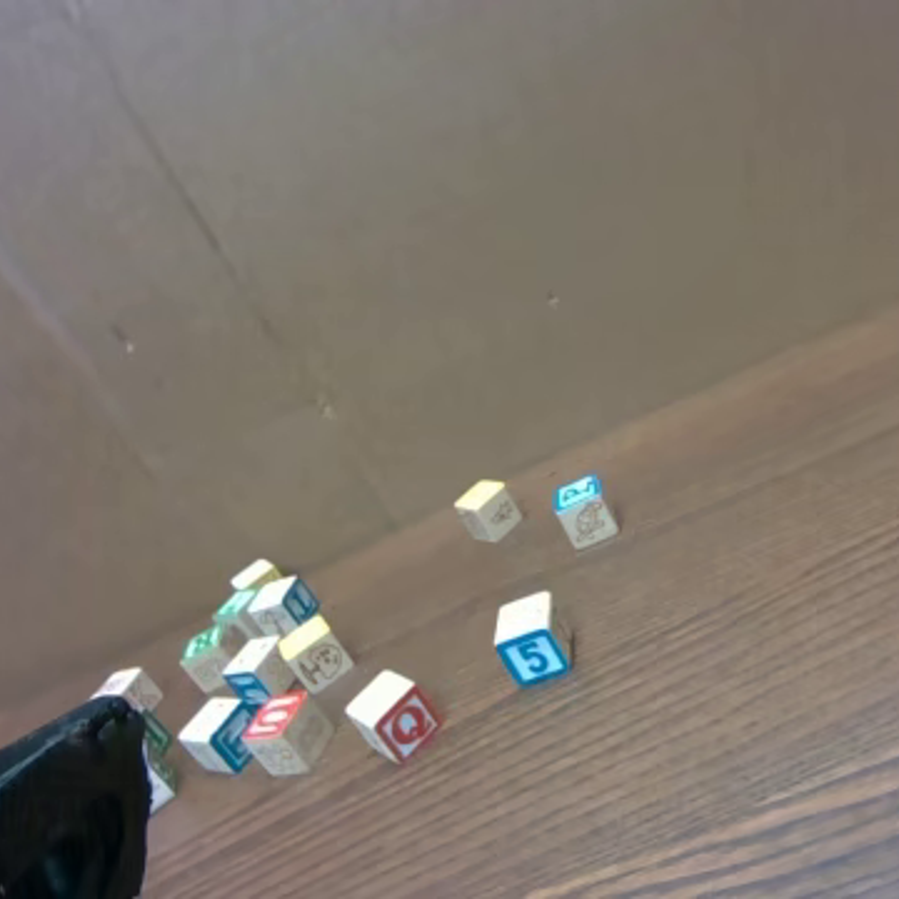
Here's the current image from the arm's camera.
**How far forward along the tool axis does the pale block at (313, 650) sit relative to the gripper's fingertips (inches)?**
12.5

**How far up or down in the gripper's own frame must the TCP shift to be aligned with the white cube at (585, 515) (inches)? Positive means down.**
6.8

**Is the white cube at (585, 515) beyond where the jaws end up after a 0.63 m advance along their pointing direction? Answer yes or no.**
no

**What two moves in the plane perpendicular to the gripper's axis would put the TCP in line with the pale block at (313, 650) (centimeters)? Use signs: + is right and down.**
[-15.7, 24.4]

